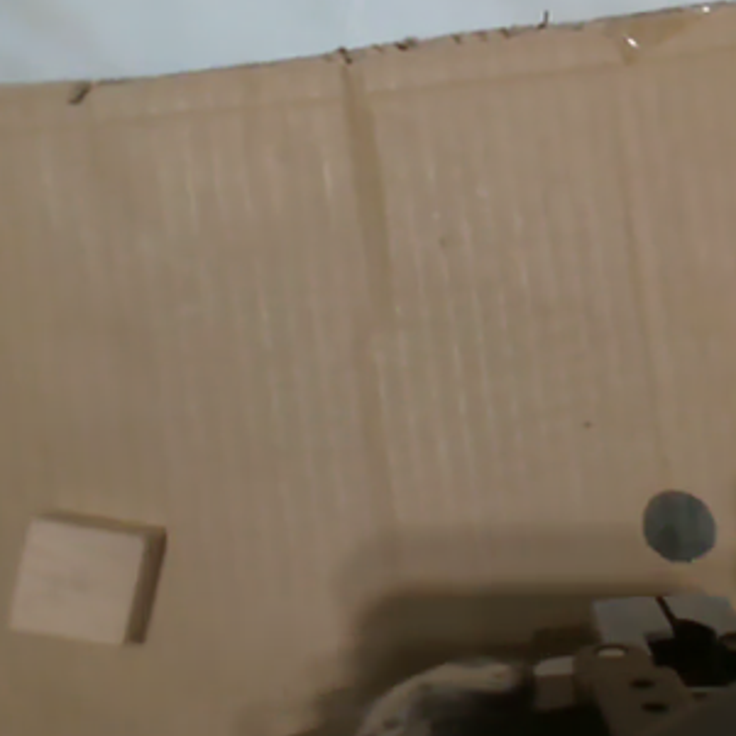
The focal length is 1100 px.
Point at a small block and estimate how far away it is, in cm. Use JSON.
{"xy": [91, 558], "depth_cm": 32.1}
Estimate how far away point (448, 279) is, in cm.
33.4
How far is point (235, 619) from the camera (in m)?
0.32
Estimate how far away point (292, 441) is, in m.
0.33
